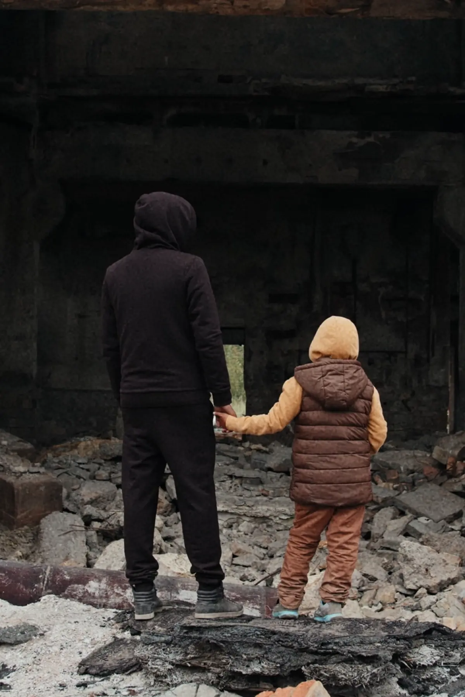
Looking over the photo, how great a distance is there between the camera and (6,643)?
10.7 feet

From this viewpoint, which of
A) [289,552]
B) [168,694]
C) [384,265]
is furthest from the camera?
[384,265]

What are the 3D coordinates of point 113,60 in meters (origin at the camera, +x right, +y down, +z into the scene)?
(-1.60, -3.87, 10.42)

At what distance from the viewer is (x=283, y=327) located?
12.9 metres

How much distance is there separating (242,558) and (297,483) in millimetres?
3256

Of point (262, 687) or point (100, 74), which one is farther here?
point (100, 74)

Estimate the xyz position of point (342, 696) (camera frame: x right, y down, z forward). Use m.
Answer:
(0.40, 1.28, 2.85)

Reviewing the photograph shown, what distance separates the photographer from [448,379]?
42.4 feet

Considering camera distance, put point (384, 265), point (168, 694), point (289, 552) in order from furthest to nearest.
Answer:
point (384, 265), point (289, 552), point (168, 694)

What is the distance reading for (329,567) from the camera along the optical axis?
3521 millimetres

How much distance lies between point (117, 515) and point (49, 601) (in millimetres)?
3739

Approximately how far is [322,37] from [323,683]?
9.42m

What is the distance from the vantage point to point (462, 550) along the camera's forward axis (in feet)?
21.7

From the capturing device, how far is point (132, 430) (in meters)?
3.33

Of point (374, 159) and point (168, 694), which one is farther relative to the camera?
point (374, 159)

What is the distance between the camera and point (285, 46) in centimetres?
1041

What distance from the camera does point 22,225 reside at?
10.9 m

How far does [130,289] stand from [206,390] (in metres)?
0.55

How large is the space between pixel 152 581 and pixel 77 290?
9.82m

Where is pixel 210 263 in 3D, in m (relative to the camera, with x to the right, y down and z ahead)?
(-0.36, -1.41, 12.85)

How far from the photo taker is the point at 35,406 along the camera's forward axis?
11211mm

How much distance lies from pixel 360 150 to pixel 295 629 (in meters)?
8.50

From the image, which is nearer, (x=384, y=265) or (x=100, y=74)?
(x=100, y=74)
